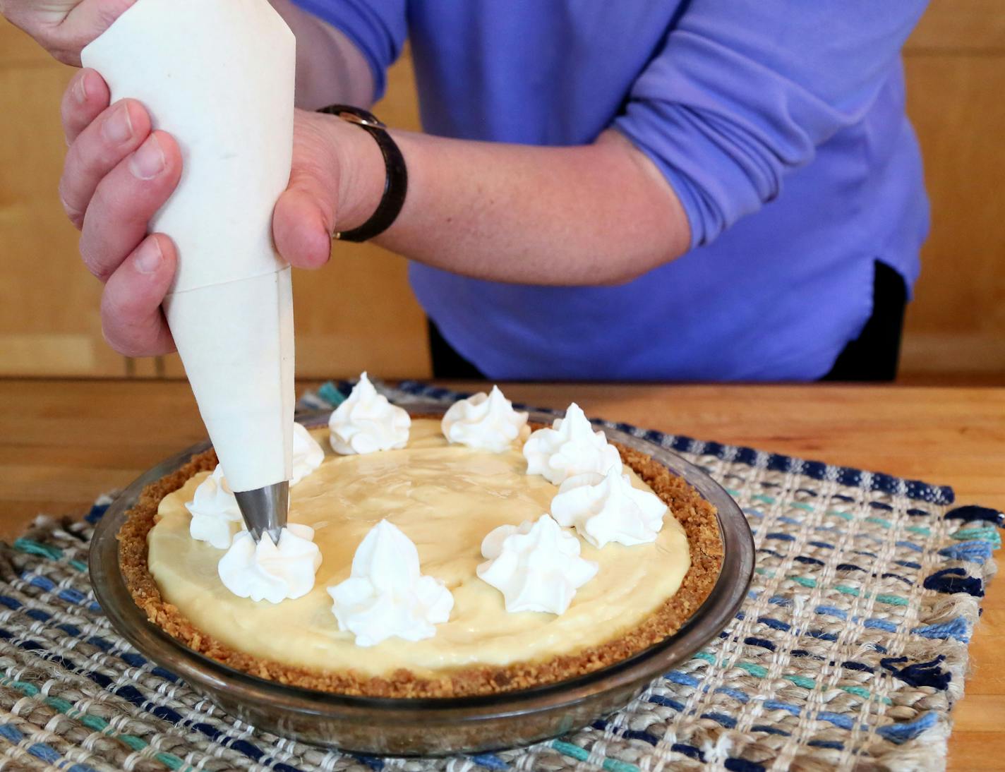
<question>Judging by the image, how wide do you think the whipped cream rosette @ column 389, row 591 is? Answer in a sentence.</question>
<answer>The whipped cream rosette @ column 389, row 591 is roughly 0.041 m across.</answer>
<question>The banana cream pie or the watch, farther from camera? Answer in a sentence.</question>
<answer>Comparing the watch and the banana cream pie, the more distant object is the watch.</answer>
<question>How far is the graham cracker crust from me, looking through this camera? Answer in a sentence.</question>
<answer>The camera is separated from the graham cracker crust by 0.496 m.</answer>
<question>Sanity check: how long is the banana cream pie really? Answer in a sentence.</question>
<answer>The longest side of the banana cream pie is approximately 0.232 m.</answer>
<question>The graham cracker crust — how long is it? Answer in a sentence.</question>
<answer>The real-world length of the graham cracker crust comes to approximately 0.212 m.</answer>
<question>Can you estimate how long the yellow custard filling is? Answer in a sentence.</question>
<answer>Measured end to end, the yellow custard filling is approximately 0.211 m.</answer>
